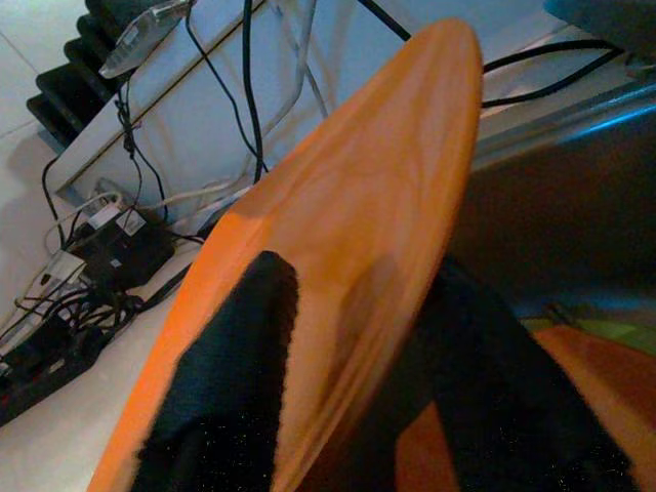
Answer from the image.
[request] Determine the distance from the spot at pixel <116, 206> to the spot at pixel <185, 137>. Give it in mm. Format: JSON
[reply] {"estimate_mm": 203}
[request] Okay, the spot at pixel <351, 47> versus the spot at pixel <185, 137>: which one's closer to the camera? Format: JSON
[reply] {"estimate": "spot at pixel <351, 47>"}
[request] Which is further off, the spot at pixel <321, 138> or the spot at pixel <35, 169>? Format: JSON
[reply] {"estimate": "spot at pixel <35, 169>"}
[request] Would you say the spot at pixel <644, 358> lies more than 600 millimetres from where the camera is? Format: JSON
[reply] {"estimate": false}
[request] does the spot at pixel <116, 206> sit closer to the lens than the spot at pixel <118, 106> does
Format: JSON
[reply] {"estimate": false}
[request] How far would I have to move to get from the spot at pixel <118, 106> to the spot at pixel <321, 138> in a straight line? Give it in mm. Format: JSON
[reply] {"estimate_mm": 418}
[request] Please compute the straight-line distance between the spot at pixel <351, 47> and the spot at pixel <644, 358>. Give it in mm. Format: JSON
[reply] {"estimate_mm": 344}
